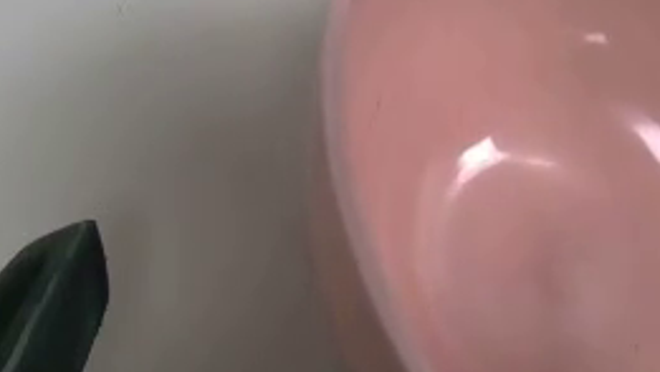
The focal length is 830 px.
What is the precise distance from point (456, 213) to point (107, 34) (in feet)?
0.285

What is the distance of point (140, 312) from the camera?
0.163 metres

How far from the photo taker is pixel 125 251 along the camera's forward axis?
16.8 cm

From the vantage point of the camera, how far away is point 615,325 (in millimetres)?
189

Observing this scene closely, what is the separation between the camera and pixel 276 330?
0.170m

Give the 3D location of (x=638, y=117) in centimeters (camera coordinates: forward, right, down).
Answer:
(19.6, 7.3, -1.6)

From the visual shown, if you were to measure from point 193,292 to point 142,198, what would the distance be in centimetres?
2.3

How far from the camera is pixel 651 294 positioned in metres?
0.191

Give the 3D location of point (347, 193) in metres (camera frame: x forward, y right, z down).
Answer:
(0.104, 0.002, 0.001)

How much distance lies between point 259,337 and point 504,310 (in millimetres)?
56

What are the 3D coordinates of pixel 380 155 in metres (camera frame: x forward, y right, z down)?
(0.164, 0.010, -0.006)

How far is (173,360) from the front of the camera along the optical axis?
0.528ft

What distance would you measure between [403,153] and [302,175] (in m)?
0.028

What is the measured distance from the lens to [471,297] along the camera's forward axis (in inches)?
7.07

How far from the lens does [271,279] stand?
0.175 m

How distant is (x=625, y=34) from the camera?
18.8 centimetres

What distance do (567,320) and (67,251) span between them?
0.120 meters
